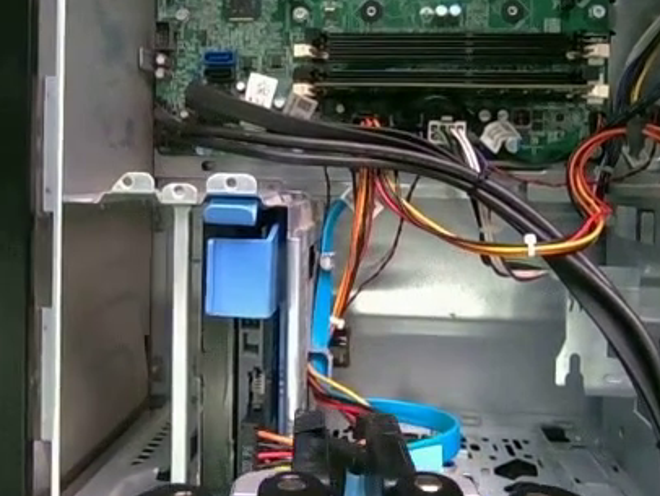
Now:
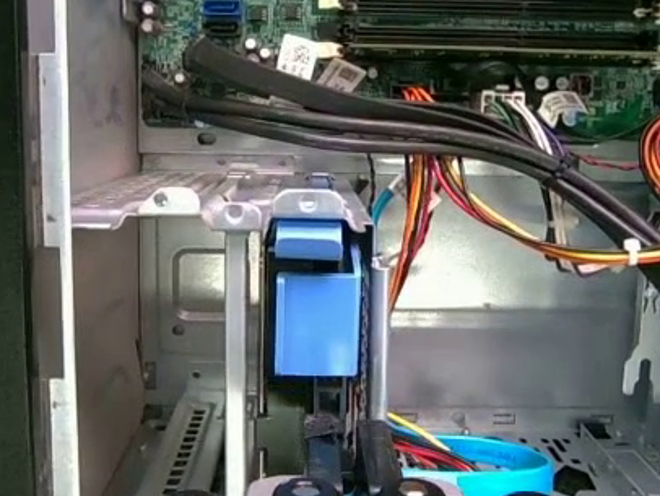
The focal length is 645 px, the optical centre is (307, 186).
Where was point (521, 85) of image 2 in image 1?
[465, 117]
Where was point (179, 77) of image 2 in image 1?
[184, 113]
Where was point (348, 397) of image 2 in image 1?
[266, 338]
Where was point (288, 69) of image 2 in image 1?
[253, 100]
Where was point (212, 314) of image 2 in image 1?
hidden
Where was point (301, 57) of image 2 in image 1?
[263, 90]
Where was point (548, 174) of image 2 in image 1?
[470, 185]
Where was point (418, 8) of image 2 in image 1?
[379, 56]
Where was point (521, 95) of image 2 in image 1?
[462, 124]
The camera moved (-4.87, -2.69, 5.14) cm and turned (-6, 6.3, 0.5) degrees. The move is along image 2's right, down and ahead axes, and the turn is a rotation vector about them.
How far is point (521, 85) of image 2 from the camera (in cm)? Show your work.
In image 1: (465, 117)
Lens distortion: small
Without the rotation = (465, 117) rotated by (6, -6.3, -0.5) degrees = (393, 49)
Shift in x = 393 − 521 = -128 px
Pixels from centre = 393 − 307 = 86 px
Depth = (focal length × move right − pixels from centre × move ahead) ÷ shift = (645 × (-4.87) − 86 × 5.14) ÷ (-128) = (-3141.15 − 442.04) ÷ (-128) = -3583.19 ÷ (-128) = 28.0 cm
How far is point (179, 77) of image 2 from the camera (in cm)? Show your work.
In image 1: (184, 113)
Lens distortion: small
Without the rotation = (184, 113) rotated by (6, -6.3, -0.5) degrees = (105, 42)
Shift in x = 105 − 179 = -74 px
Pixels from centre = 105 − 307 = -202 px
Depth = (focal length × move right − pixels from centre × move ahead) ÷ shift = (645 × (-4.87) − (-202) × 5.14) ÷ (-74) = (-3141.15 − (-1038.28)) ÷ (-74) = -2102.87 ÷ (-74) = 28.4 cm
